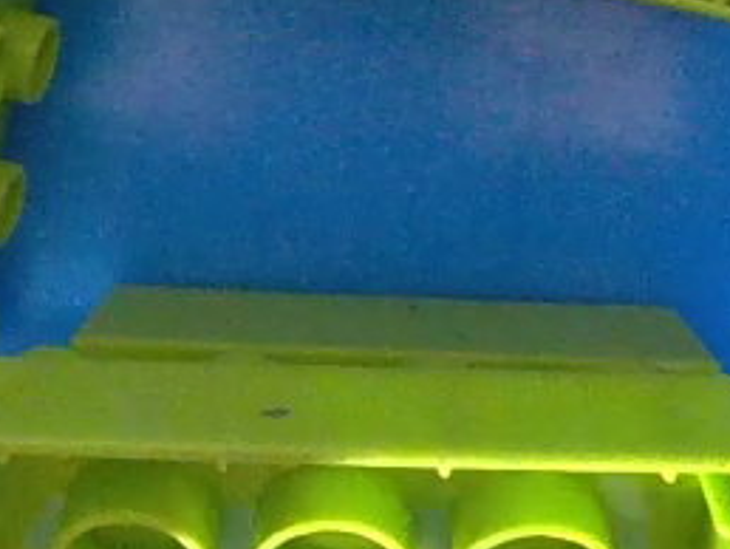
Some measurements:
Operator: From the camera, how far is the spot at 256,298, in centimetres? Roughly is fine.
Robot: 12 cm
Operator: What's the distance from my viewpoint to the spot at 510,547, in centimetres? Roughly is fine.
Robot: 9 cm
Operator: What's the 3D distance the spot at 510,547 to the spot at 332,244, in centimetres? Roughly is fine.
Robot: 4 cm
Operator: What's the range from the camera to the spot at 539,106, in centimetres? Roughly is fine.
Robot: 12 cm
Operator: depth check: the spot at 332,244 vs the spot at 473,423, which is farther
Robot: the spot at 332,244
